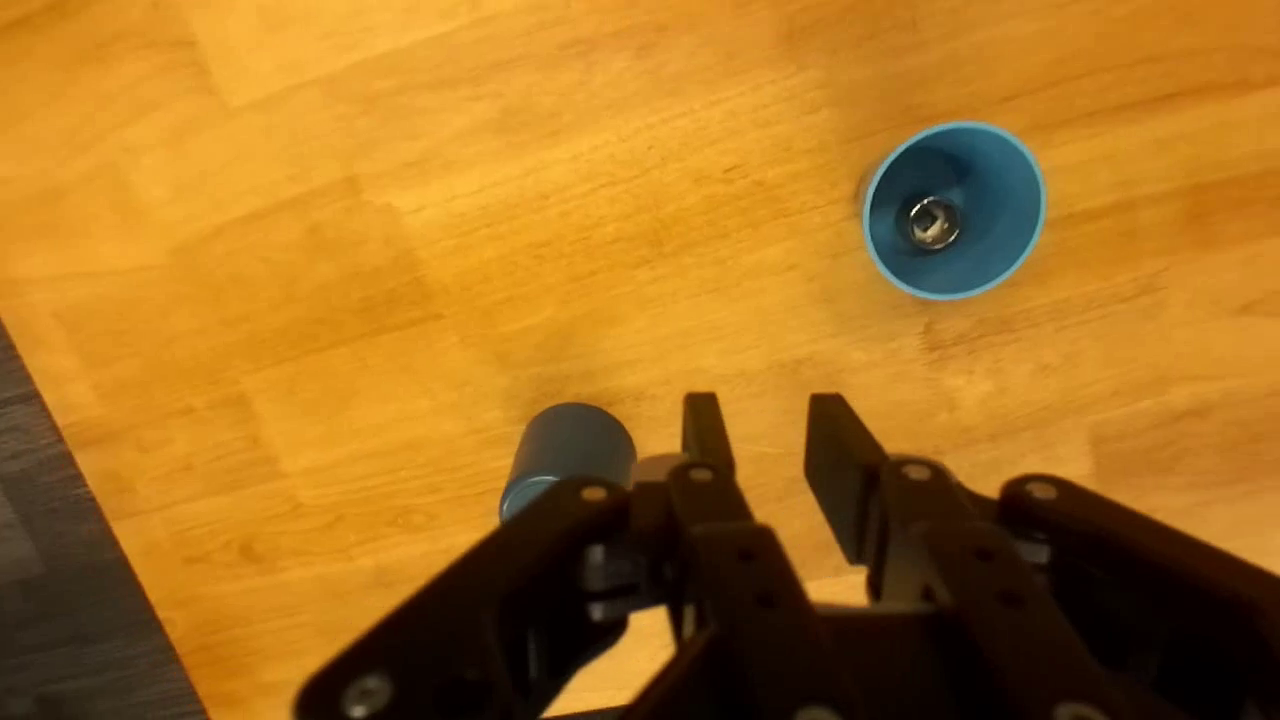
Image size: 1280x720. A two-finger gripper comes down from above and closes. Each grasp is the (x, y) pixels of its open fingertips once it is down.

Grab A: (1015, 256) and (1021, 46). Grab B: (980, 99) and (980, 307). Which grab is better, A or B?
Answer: B

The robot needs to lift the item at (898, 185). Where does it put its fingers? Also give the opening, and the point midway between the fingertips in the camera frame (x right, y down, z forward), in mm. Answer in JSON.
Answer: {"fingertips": [[873, 281], [946, 114]], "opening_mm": 90, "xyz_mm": [139, -85, 383]}

